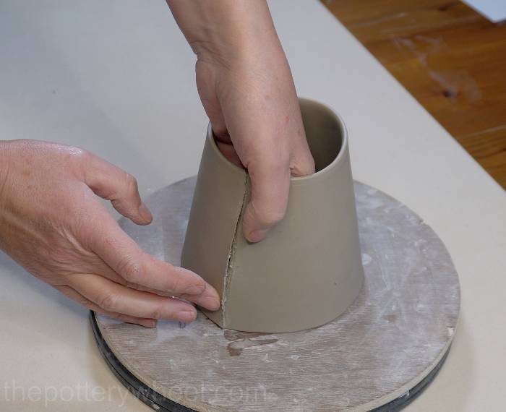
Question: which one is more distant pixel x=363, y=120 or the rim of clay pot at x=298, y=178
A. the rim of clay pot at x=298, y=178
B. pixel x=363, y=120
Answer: B

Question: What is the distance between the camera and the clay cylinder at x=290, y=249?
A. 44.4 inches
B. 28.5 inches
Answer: B

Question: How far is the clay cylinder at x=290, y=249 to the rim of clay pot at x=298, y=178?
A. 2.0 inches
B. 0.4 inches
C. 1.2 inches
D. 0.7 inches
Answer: A

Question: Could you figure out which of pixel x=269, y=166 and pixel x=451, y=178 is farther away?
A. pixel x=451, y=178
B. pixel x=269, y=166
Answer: A

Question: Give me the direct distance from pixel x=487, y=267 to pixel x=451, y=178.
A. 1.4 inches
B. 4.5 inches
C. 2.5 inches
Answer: B

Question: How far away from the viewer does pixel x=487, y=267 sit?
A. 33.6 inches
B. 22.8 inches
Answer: A

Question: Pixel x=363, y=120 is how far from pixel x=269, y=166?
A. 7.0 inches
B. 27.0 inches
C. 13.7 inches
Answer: C

